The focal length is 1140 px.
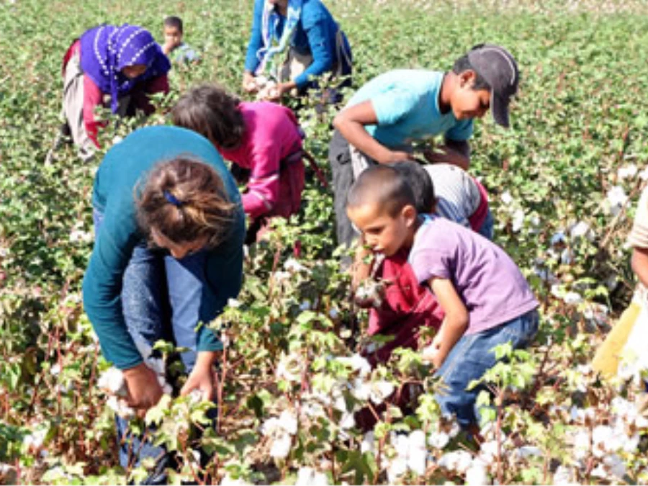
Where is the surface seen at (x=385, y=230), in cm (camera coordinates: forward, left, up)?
(322, -17, 3)

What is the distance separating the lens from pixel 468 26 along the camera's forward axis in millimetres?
15749

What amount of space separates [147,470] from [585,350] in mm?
1084

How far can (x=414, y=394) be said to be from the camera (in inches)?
115

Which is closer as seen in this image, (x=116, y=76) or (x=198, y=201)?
(x=198, y=201)

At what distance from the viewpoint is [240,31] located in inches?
542

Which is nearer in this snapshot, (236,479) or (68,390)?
(236,479)

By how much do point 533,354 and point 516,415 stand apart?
1377 millimetres

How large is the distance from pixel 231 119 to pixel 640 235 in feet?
4.53

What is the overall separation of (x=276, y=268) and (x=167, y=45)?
187 inches

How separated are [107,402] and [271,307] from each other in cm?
69

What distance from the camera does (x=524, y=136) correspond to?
5628 millimetres

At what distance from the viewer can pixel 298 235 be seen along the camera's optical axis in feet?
11.8

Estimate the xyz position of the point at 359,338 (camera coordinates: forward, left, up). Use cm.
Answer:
(324, -10, -27)

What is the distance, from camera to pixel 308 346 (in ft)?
8.37

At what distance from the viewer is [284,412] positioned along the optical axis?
2.23 m

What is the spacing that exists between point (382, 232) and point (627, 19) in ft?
50.9

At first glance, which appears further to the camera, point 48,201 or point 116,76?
point 116,76

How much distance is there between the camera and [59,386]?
2997mm

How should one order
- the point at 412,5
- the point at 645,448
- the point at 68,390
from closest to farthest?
the point at 645,448
the point at 68,390
the point at 412,5

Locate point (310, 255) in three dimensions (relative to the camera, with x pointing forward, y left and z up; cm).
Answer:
(363, 4, -4)

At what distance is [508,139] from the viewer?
206 inches

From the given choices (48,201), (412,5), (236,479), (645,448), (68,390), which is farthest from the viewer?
(412,5)
